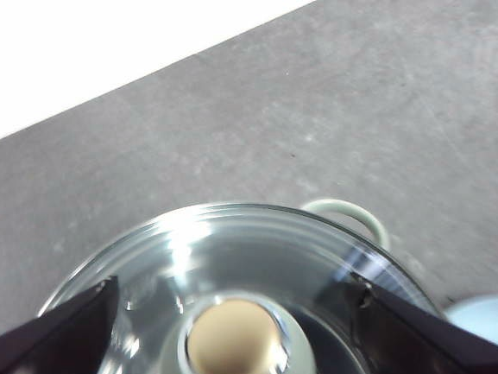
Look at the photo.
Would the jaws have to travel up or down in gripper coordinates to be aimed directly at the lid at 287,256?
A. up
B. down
B. down
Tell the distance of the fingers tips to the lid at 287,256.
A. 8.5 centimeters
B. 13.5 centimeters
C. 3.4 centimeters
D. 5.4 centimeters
B. 13.5 centimeters
